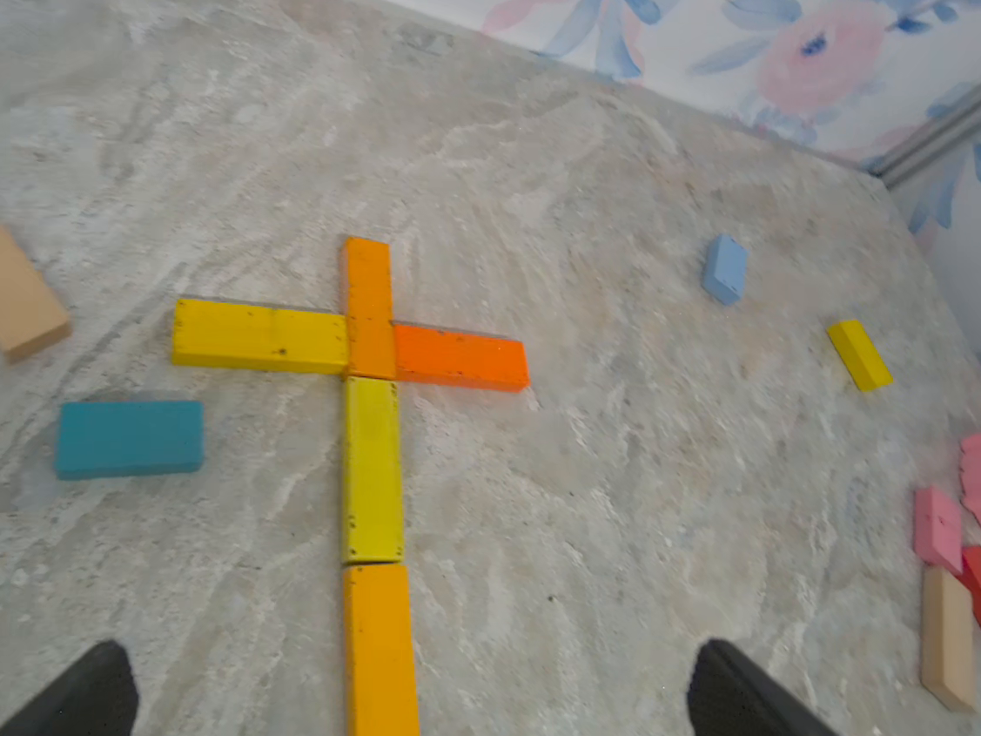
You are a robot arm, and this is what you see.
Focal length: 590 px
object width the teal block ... 3.1 cm
